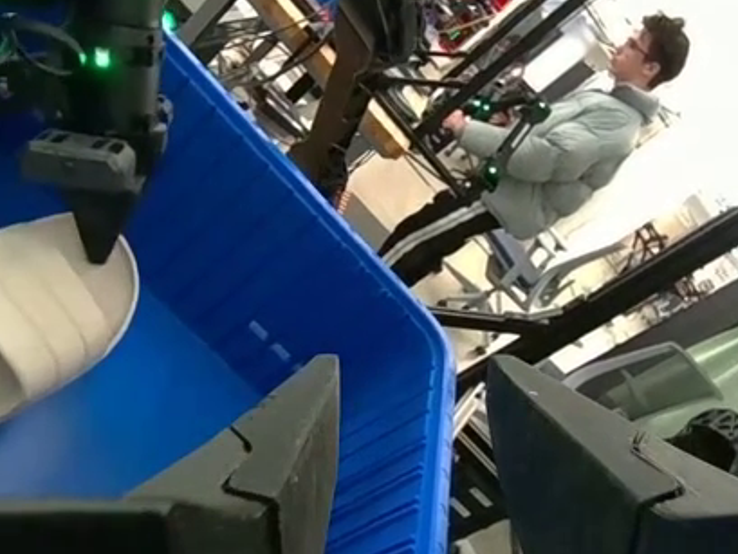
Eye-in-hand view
What distance separates the spot at (181, 309) from the spot at (170, 257), in millimetres?
58 mm

What distance separates the spot at (11, 284) from the spot at (578, 132), in millimetres?
2009 mm

Estimate the camera's range to the spot at (101, 435). (in millimetres)
463 mm

Distance of the spot at (181, 309) from the lens, in millimetres?
593 mm

Tell me if the spot at (260, 327) is beyond 1000 mm from the camera. Reply YES or NO.
NO

